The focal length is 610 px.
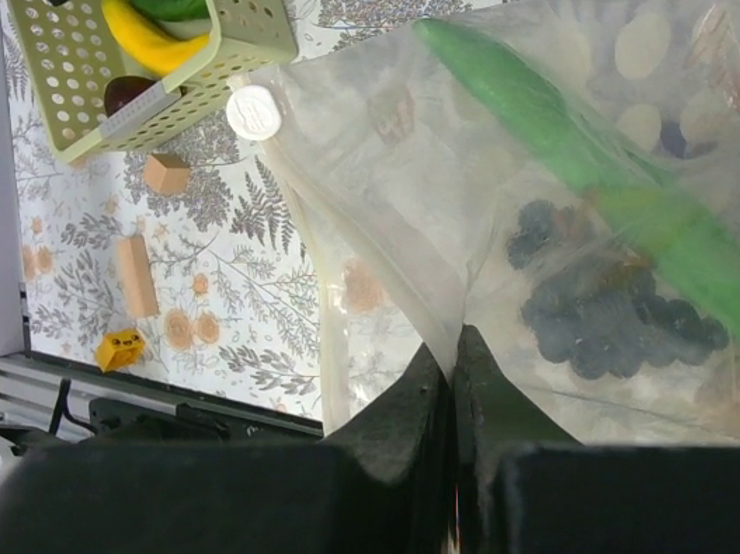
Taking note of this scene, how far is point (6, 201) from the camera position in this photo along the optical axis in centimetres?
79.8

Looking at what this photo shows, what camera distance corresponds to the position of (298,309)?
49.6 cm

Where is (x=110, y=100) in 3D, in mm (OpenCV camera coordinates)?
(-210, -146, 529)

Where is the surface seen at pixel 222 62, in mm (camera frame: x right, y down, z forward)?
(-96, -143, 418)

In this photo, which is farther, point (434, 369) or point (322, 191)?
point (322, 191)

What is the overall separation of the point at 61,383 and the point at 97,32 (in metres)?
0.36

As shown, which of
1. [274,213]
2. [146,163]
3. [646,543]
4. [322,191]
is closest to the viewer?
[646,543]

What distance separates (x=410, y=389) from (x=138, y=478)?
70 mm

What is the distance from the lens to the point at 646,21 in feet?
1.03

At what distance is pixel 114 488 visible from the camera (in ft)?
0.12

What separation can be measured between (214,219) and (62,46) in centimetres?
19.0

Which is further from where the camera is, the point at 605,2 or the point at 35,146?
the point at 35,146

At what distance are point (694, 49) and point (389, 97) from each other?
0.678 ft

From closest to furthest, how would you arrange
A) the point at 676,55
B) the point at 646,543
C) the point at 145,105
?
1. the point at 646,543
2. the point at 676,55
3. the point at 145,105

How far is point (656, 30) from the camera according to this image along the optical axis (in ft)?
1.02

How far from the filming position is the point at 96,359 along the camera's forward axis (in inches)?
24.66

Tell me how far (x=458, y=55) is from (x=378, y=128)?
0.05 m

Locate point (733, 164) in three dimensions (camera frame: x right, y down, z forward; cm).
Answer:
(18.8, -5.8, 29.0)

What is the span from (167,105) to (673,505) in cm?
46.9

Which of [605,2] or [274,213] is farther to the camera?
[274,213]

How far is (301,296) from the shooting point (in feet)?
1.62

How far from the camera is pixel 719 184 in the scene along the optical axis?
0.949 ft

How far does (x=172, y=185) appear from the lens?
21.46 inches
